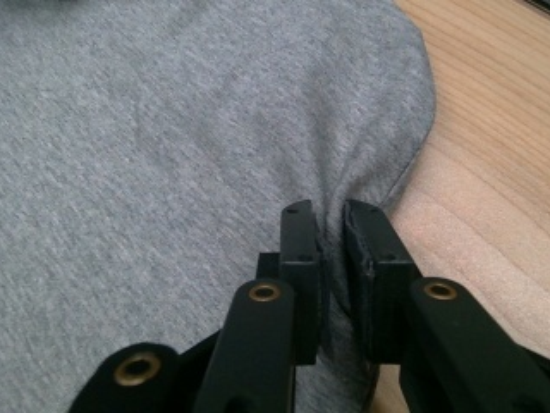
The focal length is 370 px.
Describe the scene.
A black two-fingered gripper reaches in from the bottom of the view over a heathered grey piece of fabric. The fabric is bunched between the fingers and lies on a light wood-grain surface.
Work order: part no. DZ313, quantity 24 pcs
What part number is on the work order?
The part number is DZ313.
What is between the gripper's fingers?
Grey fabric
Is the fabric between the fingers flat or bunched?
Bunched up
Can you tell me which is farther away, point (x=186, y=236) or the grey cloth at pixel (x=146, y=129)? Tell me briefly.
That's the grey cloth at pixel (x=146, y=129).
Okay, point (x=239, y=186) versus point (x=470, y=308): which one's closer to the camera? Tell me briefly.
Closer: point (x=470, y=308)
